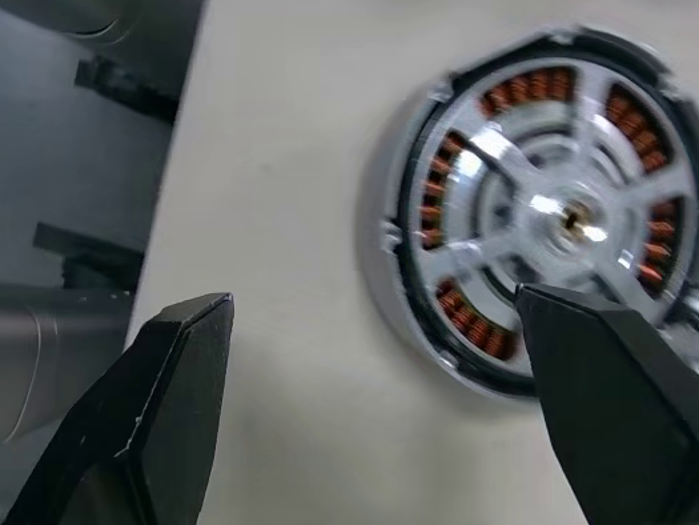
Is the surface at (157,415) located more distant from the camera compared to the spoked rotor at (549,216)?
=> Nope
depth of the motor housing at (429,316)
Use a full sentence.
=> Seen from the camera, the motor housing at (429,316) lies at a depth of 0.141 m.
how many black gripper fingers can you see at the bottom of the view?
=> two of them
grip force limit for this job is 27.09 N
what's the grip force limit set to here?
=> the grip force limit is 27.09 N.
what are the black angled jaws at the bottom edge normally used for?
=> gripping and holding objects
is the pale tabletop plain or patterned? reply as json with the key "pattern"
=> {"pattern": "plain"}
